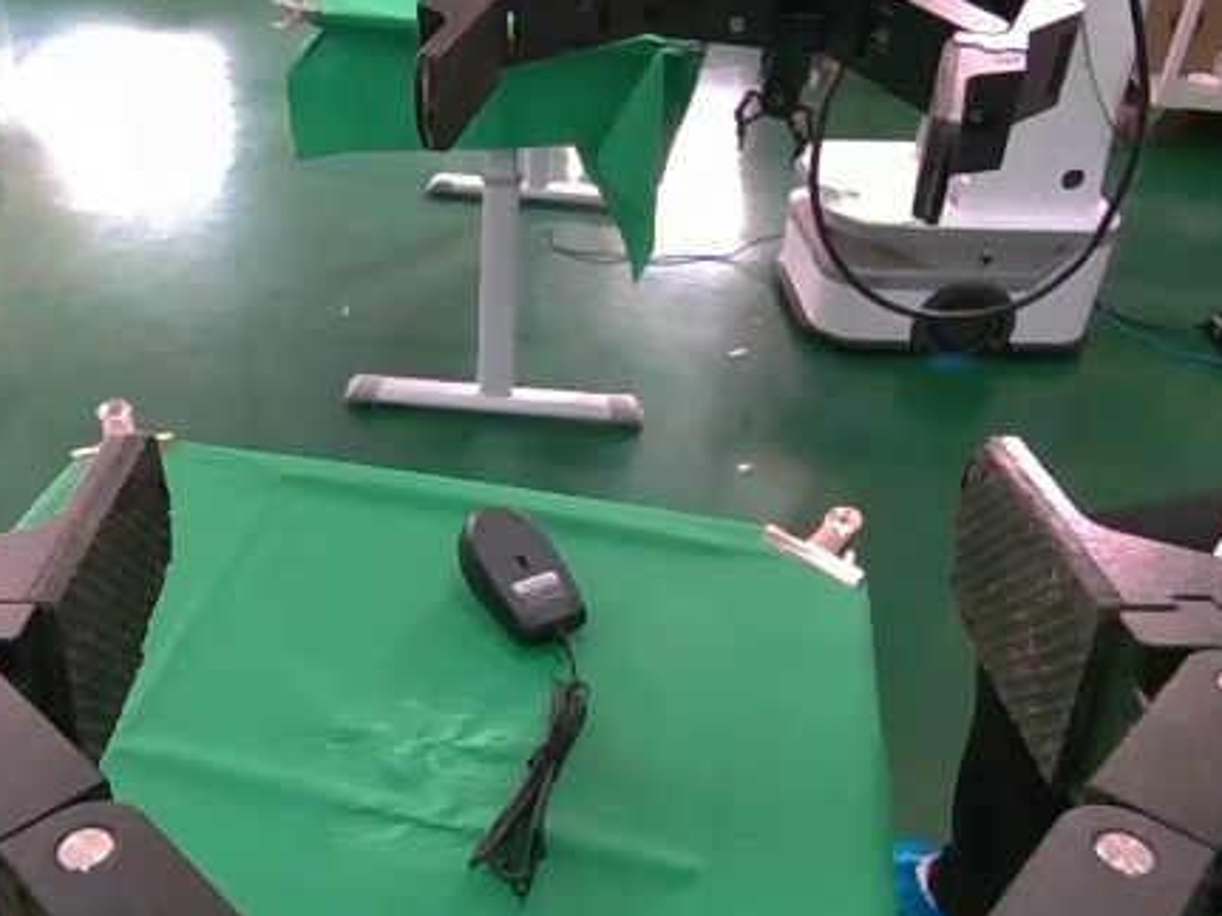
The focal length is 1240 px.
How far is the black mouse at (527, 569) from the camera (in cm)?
82.7
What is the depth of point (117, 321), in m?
2.513
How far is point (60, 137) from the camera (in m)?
3.291
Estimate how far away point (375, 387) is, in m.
2.301
